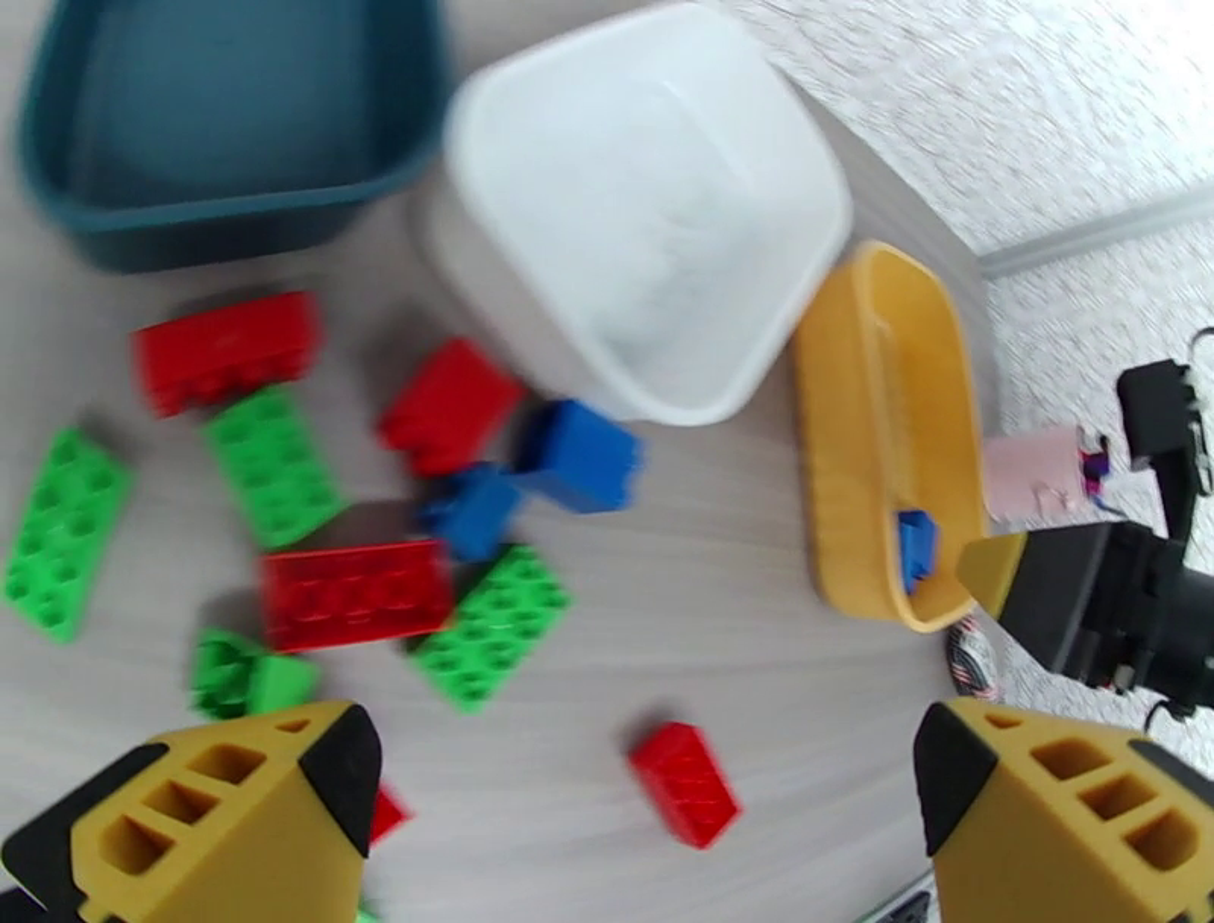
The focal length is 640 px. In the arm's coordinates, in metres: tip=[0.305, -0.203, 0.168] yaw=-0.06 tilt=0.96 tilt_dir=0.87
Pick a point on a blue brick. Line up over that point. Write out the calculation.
Blue brick: at (578, 459)
Where the gripper would land: (349, 658)
Offset right in the picture ≈ 0.077 m
Offset up in the picture ≈ 0.079 m
Picture right, in the arm's axes = (cos(yaw), sin(yaw)) = (cos(-0.06), sin(-0.06)) = (0.998, -0.060)
Picture up, in the arm's axes = (-sin(yaw), cos(yaw)) = (0.060, 0.998)
Move = offset right × picture right + offset up × picture up = 0.077 × (0.998, -0.060) + 0.079 × (0.060, 0.998) = (0.082, 0.074) m
Target = tip + move = (0.305, -0.203) + (0.082, 0.074) = (0.387, -0.129) m
Length of the move = √(0.082² + 0.074²) = 0.110 m
Lined up before the move (within 0.02 m)? 0.110 ≥ 0.02, so no
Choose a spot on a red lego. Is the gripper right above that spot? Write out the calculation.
Red lego: at (196, 360)
Where the gripper would land: (349, 658)
Offset right in the picture ≈ -0.068 m
Offset up in the picture ≈ 0.089 m
Picture right, in the arm's axes = (cos(yaw), sin(yaw)) = (cos(-0.06), sin(-0.06)) = (0.998, -0.060)
Picture up, in the arm's axes = (-sin(yaw), cos(yaw)) = (0.060, 0.998)
Move = offset right × picture right + offset up × picture up = -0.068 × (0.998, -0.060) + 0.089 × (0.060, 0.998) = (-0.063, 0.093) m
Target = tip + move = (0.305, -0.203) + (-0.063, 0.093) = (0.242, -0.110) m
Length of the move = √((-0.063)² + 0.093²) = 0.112 m
Lined up (within 0.02 m)? 0.112 ≥ 0.02, so no
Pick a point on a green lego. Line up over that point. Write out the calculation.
Green lego: at (258, 437)
Where the gripper would land: (349, 658)
Offset right in the picture ≈ -0.041 m
Offset up in the picture ≈ 0.072 m
Picture right, in the arm's axes = (cos(yaw), sin(yaw)) = (cos(-0.06), sin(-0.06)) = (0.998, -0.060)
Picture up, in the arm's axes = (-sin(yaw), cos(yaw)) = (0.060, 0.998)
Move = offset right × picture right + offset up × picture up = -0.041 × (0.998, -0.060) + 0.072 × (0.060, 0.998) = (-0.037, 0.074) m
Target = tip + move = (0.305, -0.203) + (-0.037, 0.074) = (0.268, -0.129) m
Length of the move = √((-0.037)² + 0.074²) = 0.083 m
Lined up before the move (within 0.02 m)? 0.083 ≥ 0.02, so no
